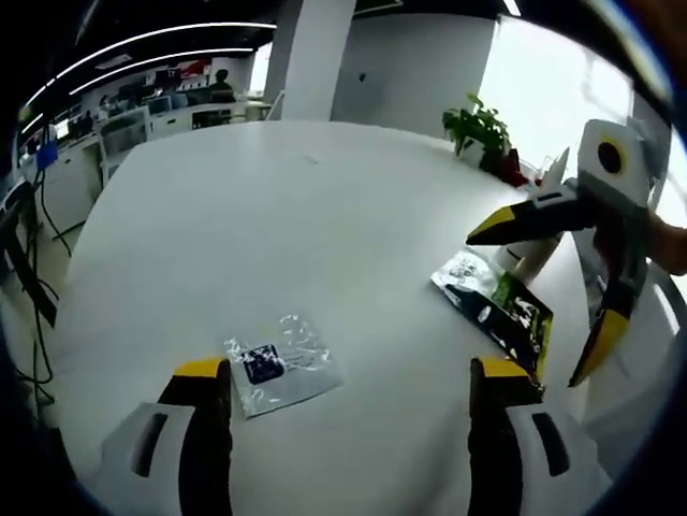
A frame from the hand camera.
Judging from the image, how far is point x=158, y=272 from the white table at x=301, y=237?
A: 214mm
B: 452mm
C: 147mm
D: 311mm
C
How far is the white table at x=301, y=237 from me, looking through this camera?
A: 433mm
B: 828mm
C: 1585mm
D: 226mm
D
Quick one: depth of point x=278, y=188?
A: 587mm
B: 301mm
B
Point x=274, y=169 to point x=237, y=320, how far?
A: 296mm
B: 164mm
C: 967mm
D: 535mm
A
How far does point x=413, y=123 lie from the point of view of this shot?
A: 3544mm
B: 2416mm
B
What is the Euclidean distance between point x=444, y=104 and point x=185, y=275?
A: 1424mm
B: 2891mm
B
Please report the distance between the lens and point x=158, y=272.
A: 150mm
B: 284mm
A
